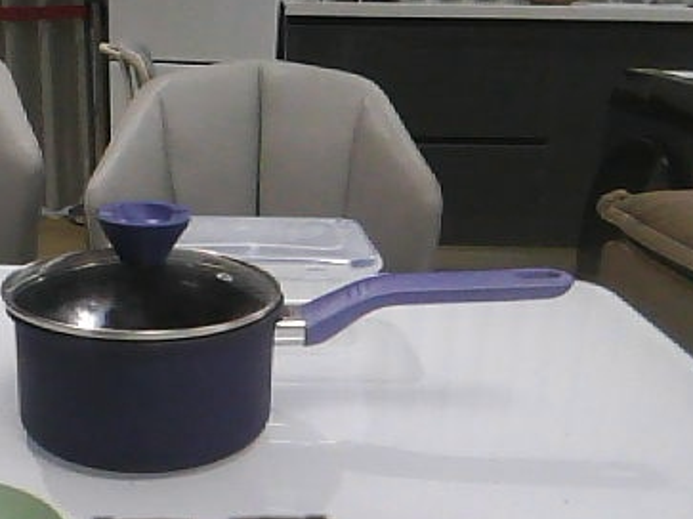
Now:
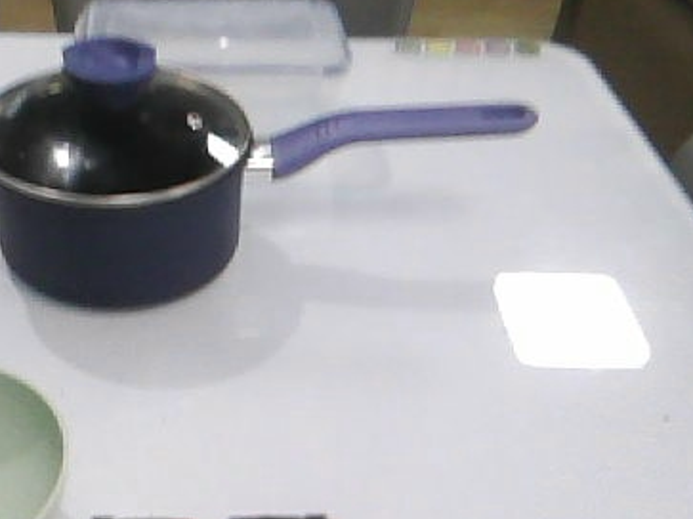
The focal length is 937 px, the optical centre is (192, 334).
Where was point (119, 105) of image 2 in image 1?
[149, 261]
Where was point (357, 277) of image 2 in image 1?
[399, 448]
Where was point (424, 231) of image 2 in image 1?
[466, 412]
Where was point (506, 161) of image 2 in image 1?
[544, 360]
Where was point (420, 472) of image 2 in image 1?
out of view
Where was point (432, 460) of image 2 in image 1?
out of view
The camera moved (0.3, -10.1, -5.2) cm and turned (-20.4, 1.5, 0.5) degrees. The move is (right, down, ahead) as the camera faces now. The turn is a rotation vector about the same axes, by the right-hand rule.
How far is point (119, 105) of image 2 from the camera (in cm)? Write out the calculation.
Match in image 1: (149, 261)
Lens distortion: small
Without the rotation = (149, 261) rotated by (20.4, -1.5, -0.5) degrees = (116, -100)
Shift in y = -100 - 105 = -205 px
Pixels from centre = -100 - 334 = -434 px
Depth = (focal length * move down - pixels from centre * move ahead) / shift = (937 * (-10.1) - (-434) * (-5.2)) / (-205) = (-9463.7 - 2256.8) / (-205) = -11720.5 / (-205) = 57.2 cm
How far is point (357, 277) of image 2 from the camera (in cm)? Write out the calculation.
Match in image 1: (399, 448)
Lens distortion: small
Without the rotation = (399, 448) rotated by (20.4, -1.5, -0.5) degrees = (377, 108)
Shift in y = 108 - 277 = -169 px
Pixels from centre = 108 - 334 = -226 px
Depth = (focal length * move down - pixels from centre * move ahead) / shift = (937 * (-10.1) - (-226) * (-5.2)) / (-169) = (-9463.7 - 1175.2) / (-169) = -10638.9 / (-169) = 63.0 cm
